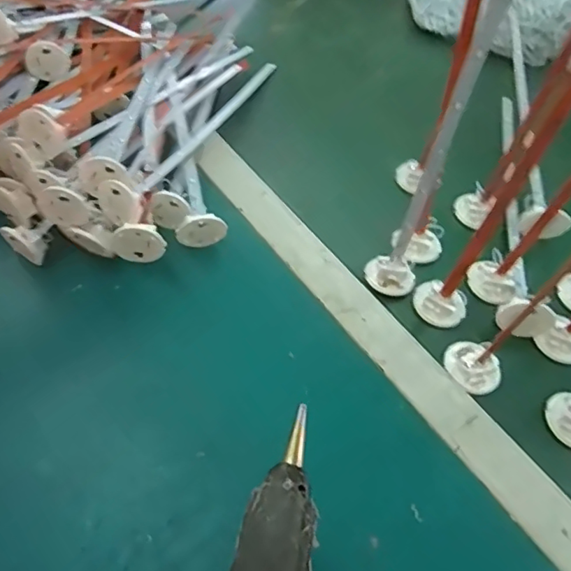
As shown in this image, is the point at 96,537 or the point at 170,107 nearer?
the point at 96,537

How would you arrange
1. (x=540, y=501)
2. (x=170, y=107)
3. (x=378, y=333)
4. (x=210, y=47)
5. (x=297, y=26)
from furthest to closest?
(x=297, y=26), (x=210, y=47), (x=170, y=107), (x=378, y=333), (x=540, y=501)

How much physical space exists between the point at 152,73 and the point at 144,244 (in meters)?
0.216

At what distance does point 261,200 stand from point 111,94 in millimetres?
171

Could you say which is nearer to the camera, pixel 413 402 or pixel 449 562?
pixel 449 562

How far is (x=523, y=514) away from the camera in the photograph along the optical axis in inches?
14.07

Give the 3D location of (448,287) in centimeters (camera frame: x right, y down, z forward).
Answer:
(12.0, 0.0, 41.3)

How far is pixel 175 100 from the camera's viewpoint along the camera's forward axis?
0.499m

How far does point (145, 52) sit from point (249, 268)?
0.273m

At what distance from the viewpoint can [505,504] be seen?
1.183 feet

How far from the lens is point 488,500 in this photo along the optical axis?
360mm

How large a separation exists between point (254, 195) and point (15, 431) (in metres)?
0.262

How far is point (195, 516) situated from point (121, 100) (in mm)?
354

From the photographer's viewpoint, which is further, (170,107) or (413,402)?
(170,107)

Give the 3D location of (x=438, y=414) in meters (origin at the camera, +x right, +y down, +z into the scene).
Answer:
(0.104, 0.087, 0.386)

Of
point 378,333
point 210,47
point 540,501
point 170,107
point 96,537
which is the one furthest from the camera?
point 210,47

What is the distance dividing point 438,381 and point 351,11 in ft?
1.659

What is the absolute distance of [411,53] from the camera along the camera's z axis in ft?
2.089

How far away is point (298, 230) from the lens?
1.491 ft

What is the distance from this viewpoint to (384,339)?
41.1 cm

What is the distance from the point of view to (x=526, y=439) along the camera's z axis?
15.39 inches

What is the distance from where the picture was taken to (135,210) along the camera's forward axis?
384mm

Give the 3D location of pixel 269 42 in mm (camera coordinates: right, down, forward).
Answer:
(-19, -284, 607)
